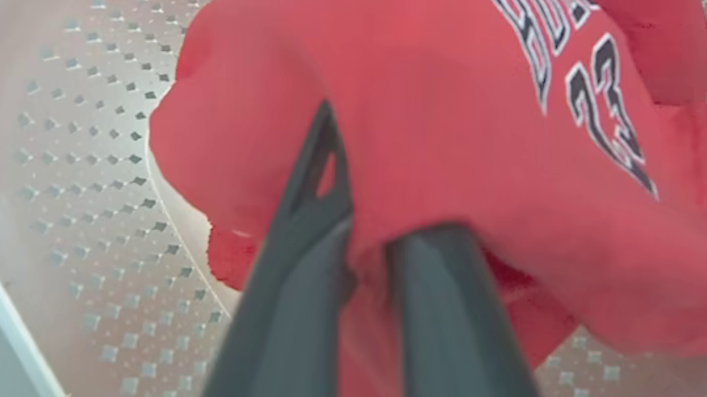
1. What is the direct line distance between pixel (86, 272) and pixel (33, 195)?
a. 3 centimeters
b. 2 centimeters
a
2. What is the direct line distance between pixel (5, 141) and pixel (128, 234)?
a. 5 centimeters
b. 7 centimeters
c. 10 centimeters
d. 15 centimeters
b
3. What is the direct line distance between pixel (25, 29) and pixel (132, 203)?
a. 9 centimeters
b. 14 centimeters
a
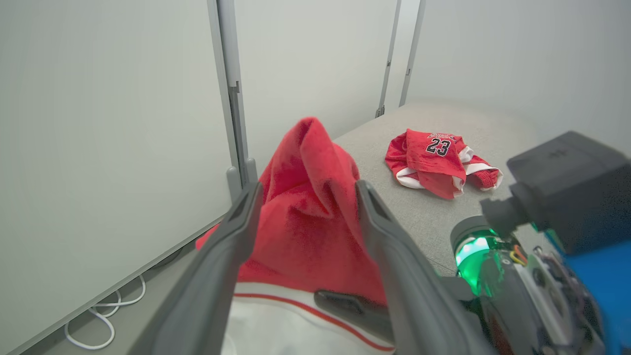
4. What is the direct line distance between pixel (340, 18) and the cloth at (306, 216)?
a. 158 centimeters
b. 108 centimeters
b
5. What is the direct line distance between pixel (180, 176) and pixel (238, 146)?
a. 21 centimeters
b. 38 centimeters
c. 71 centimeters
a
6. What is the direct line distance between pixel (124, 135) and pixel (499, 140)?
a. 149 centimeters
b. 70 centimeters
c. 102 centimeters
c
